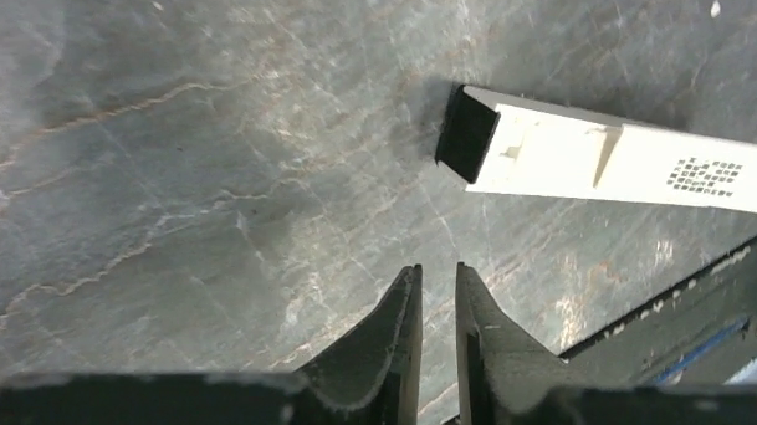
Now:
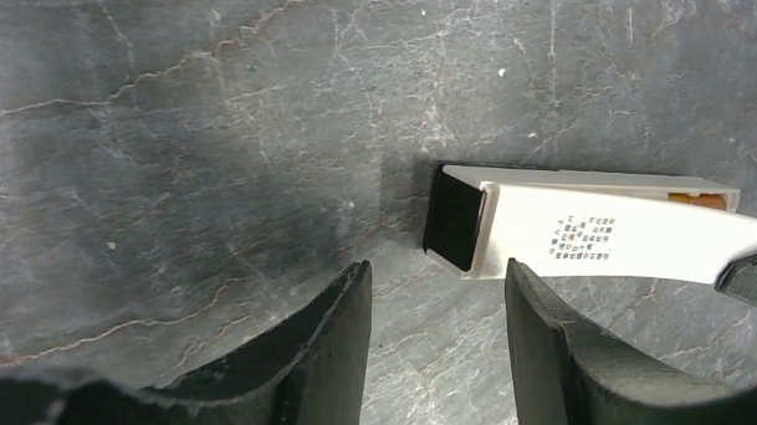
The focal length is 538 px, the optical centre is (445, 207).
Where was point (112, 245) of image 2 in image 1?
[158, 5]
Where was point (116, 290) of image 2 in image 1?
[171, 52]
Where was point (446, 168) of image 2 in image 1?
moved
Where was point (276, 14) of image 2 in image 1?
out of view
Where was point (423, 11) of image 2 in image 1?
out of view
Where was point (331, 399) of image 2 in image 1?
on the gripper
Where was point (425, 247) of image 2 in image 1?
moved
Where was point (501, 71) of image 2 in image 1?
out of view
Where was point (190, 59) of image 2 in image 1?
out of view
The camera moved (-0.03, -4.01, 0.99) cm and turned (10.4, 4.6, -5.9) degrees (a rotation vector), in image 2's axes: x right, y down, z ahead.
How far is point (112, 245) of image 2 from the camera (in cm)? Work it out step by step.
In image 1: (158, 5)
Lens distortion: small
Corrected for the turn = (158, 5) rotated by (-10.4, -4.6, 5.9) degrees = (135, 74)
Shift in y = 74 - 245 = -171 px
Pixels from centre = 74 - 207 = -133 px
Depth = (focal length * move down - pixels from centre * move ahead) / shift = (538 * (-4.01) - (-133) * 0.99) / (-171) = (-2157.38 - (-131.67)) / (-171) = -2025.71 / (-171) = 11.8 cm
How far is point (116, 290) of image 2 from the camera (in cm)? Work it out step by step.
In image 1: (171, 52)
Lens distortion: small
Corrected for the turn = (171, 52) rotated by (-10.4, -4.6, 5.9) degrees = (139, 120)
Shift in y = 120 - 290 = -170 px
Pixels from centre = 120 - 207 = -87 px
Depth = (focal length * move down - pixels from centre * move ahead) / shift = (538 * (-4.01) - (-87) * 0.99) / (-170) = (-2157.38 - (-86.13)) / (-170) = -2071.25 / (-170) = 12.2 cm
